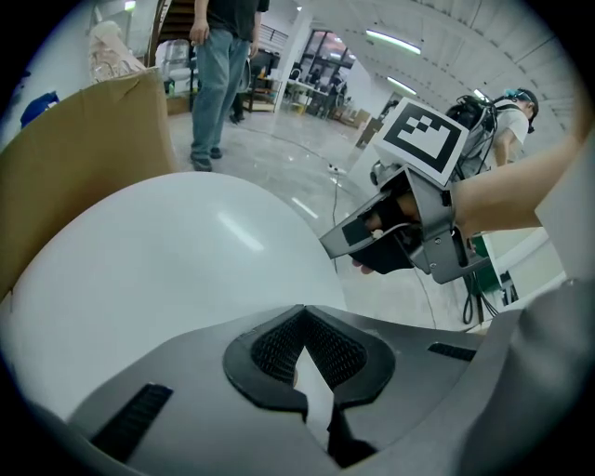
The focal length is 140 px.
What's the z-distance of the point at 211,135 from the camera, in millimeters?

756 millimeters

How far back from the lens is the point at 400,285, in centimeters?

88.2 centimeters

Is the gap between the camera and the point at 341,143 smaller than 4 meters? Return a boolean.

True

